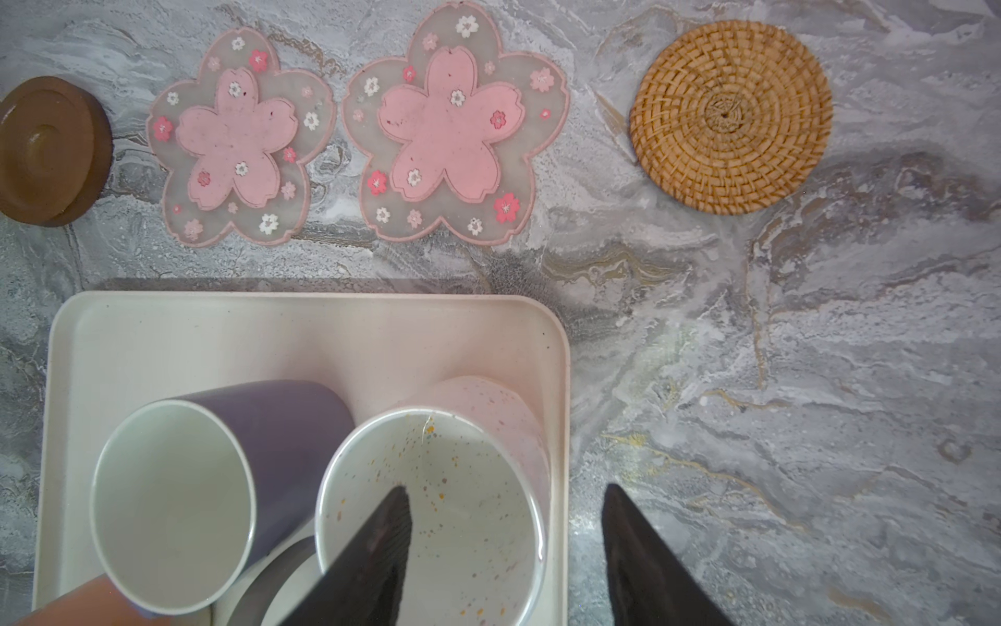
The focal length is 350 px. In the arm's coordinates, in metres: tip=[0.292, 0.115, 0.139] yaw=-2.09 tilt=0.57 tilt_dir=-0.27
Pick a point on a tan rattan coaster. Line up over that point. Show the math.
Tan rattan coaster: at (731, 109)
Going straight down, the gripper lands at: (513, 465)
Error right in the image ≈ 0.118 m
Error up in the image ≈ 0.166 m
Image right, in the arm's axes = (cos(yaw), sin(yaw)) = (cos(-2.09), sin(-2.09)) = (-0.496, -0.868)
Image up, in the arm's axes = (-sin(yaw), cos(yaw)) = (0.868, -0.496)
Move = error right × image right + error up × image up = 0.118 × (-0.496, -0.868) + 0.166 × (0.868, -0.496) = (0.086, -0.185) m
Goal = tip + move = (0.292, 0.115) + (0.086, -0.185) = (0.378, -0.070) m
Length of the move = √(0.086² + (-0.185)²) = 0.204 m
Already lined up (within 0.02 m)? 0.204 ≥ 0.02, so no
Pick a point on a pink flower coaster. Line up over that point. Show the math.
Pink flower coaster: at (453, 113)
Going straight down, the gripper lands at: (513, 465)
Error right in the image ≈ -0.049 m
Error up in the image ≈ 0.180 m
Image right, in the arm's axes = (cos(yaw), sin(yaw)) = (cos(-2.09), sin(-2.09)) = (-0.496, -0.868)
Image up, in the arm's axes = (-sin(yaw), cos(yaw)) = (0.868, -0.496)
Move = error right × image right + error up × image up = -0.049 × (-0.496, -0.868) + 0.180 × (0.868, -0.496) = (0.181, -0.047) m
Goal = tip + move = (0.292, 0.115) + (0.181, -0.047) = (0.473, 0.068) m
Length of the move = √(0.181² + (-0.047)²) = 0.187 m
Already lined up (within 0.02 m)? 0.187 ≥ 0.02, so no
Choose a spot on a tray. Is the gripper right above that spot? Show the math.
Tray: at (137, 346)
Going straight down, the gripper lands at: (513, 465)
Error right in the image ≈ -0.294 m
Error up in the image ≈ 0.037 m
Image right, in the arm's axes = (cos(yaw), sin(yaw)) = (cos(-2.09), sin(-2.09)) = (-0.496, -0.868)
Image up, in the arm's axes = (-sin(yaw), cos(yaw)) = (0.868, -0.496)
Move = error right × image right + error up × image up = -0.294 × (-0.496, -0.868) + 0.037 × (0.868, -0.496) = (0.178, 0.237) m
Goal = tip + move = (0.292, 0.115) + (0.178, 0.237) = (0.470, 0.352) m
Length of the move = √(0.178² + 0.237²) = 0.296 m
Lined up (within 0.02 m)? 0.296 ≥ 0.02, so no
